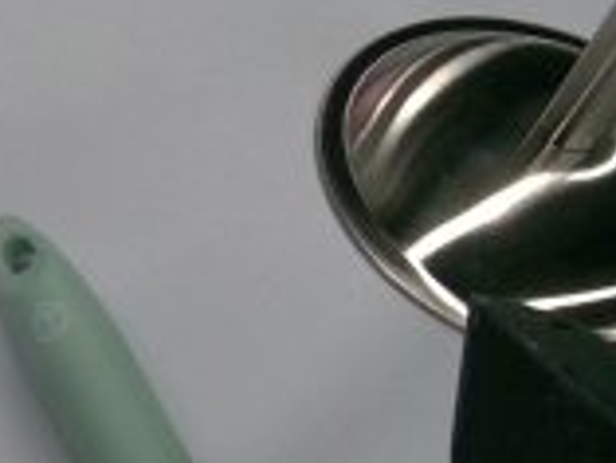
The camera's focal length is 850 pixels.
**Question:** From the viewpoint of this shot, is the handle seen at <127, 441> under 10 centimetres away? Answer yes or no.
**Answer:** No.

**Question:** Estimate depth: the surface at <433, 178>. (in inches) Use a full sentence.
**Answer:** Measured from the camera, the surface at <433, 178> is 11.2 inches away.

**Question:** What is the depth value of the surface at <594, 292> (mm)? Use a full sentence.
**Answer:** The distance from the camera to the surface at <594, 292> is 273 millimetres.

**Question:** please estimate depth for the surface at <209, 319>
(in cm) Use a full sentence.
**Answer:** The range from the camera to the surface at <209, 319> is 23.9 centimetres.

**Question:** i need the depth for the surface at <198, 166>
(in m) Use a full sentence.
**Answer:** The surface at <198, 166> is at a depth of 0.271 metres.

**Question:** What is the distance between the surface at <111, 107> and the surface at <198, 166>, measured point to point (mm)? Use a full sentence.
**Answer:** A straight line from the surface at <111, 107> to the surface at <198, 166> would be 36 millimetres long.

